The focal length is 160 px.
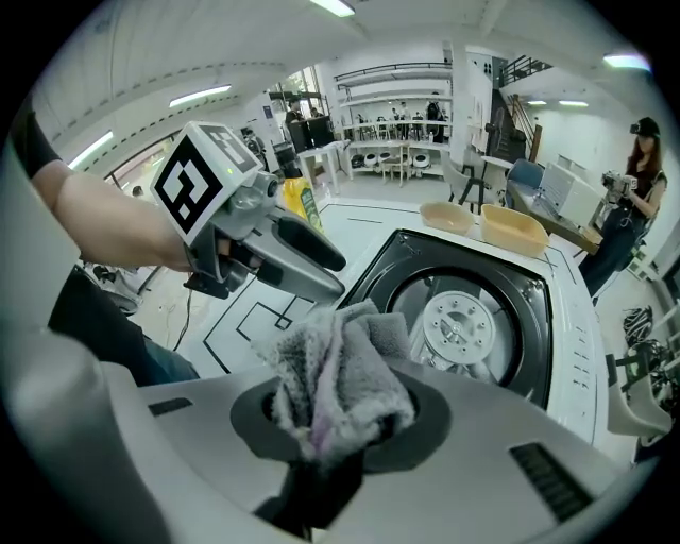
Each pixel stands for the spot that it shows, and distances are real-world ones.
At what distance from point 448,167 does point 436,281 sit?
1477mm

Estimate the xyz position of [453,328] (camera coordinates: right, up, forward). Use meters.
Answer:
(0.098, -0.048, 0.123)

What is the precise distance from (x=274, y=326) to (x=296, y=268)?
174mm

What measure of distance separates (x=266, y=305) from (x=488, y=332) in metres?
0.326

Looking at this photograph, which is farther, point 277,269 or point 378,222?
point 378,222

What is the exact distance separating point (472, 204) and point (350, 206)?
182.4cm

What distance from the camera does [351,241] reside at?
1.188 feet

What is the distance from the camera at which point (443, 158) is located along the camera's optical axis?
3.511 feet

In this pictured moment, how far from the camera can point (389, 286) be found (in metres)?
0.164

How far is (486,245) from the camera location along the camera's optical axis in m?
0.168

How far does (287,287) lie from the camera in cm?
13.7

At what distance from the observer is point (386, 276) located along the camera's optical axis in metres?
0.173

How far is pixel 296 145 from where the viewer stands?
82.42 inches

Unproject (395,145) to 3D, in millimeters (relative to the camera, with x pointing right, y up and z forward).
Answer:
(892, 2200, 2211)

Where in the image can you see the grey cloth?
[338, 375]

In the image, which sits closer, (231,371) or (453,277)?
(453,277)

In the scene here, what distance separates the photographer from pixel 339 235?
15.25 inches

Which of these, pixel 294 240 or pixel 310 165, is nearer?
pixel 294 240
